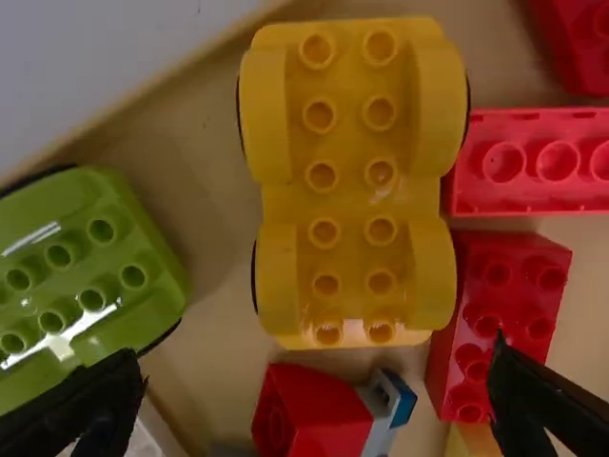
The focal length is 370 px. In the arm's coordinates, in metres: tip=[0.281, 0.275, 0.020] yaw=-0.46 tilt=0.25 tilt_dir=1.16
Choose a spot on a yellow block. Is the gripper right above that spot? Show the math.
Yellow block: at (354, 105)
Going straight down, the gripper lands at: (315, 330)
Gap right in the picture ≈ 0.011 m
Gap up in the picture ≈ 0.067 m
Picture right, in the arm's axes = (cos(yaw), sin(yaw)) = (cos(-0.46), sin(-0.46)) = (0.896, -0.444)
Picture up, in the arm's axes = (-sin(yaw), cos(yaw)) = (0.444, 0.896)
Move = gap right · picture right + gap up · picture up = 0.011 · (0.896, -0.444) + 0.067 · (0.444, 0.896) = (0.040, 0.055) m
Goal = tip + move = (0.281, 0.275) + (0.040, 0.055) = (0.321, 0.330) m
Length of the move = √(0.040² + 0.055²) = 0.068 m
Lined up (within 0.02 m)? 0.068 ≥ 0.02, so no
